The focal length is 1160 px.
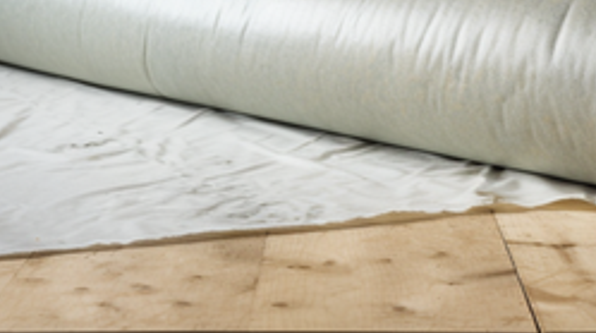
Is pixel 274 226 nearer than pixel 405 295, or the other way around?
pixel 405 295

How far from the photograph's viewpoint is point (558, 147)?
7.41ft

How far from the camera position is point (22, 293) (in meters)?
1.75

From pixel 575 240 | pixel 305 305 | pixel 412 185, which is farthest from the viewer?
pixel 412 185

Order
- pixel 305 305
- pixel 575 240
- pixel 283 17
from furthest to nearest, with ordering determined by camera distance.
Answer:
pixel 283 17 > pixel 575 240 > pixel 305 305

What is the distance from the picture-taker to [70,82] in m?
3.75

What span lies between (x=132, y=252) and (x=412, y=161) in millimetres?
869

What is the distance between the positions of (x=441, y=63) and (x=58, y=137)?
1.01 metres

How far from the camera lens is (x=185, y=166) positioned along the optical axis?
2583 millimetres

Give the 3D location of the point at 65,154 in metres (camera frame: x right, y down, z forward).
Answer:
(-0.53, -0.03, 2.71)

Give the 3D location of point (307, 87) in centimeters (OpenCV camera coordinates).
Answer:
(2, -19, 278)

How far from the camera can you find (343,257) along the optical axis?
75.2 inches

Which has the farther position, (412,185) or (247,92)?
(247,92)

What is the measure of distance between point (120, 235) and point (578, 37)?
931 mm

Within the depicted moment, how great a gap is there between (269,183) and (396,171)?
29cm

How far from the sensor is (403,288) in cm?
175

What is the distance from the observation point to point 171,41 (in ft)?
10.4

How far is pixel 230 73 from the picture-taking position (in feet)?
9.81

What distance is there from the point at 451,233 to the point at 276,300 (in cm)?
47

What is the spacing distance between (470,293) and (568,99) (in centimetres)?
62

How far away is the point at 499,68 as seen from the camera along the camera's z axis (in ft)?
7.62

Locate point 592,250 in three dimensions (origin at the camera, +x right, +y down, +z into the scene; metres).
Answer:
(0.50, 0.14, 1.93)

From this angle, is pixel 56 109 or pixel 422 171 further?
pixel 56 109
